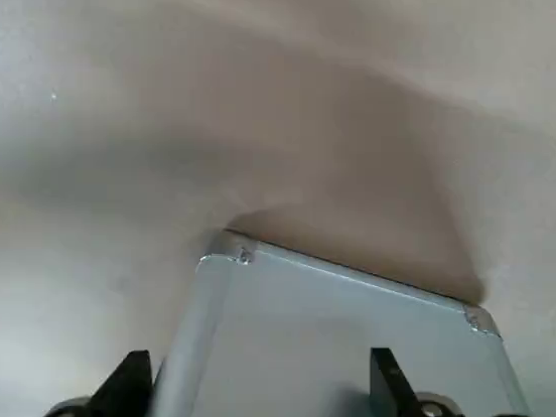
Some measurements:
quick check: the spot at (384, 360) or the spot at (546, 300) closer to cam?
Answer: spot at (384, 360)
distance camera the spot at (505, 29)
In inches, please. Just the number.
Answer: 5.2
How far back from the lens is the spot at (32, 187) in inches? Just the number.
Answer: 7.7
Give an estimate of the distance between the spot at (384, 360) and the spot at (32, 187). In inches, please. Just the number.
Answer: 7.2
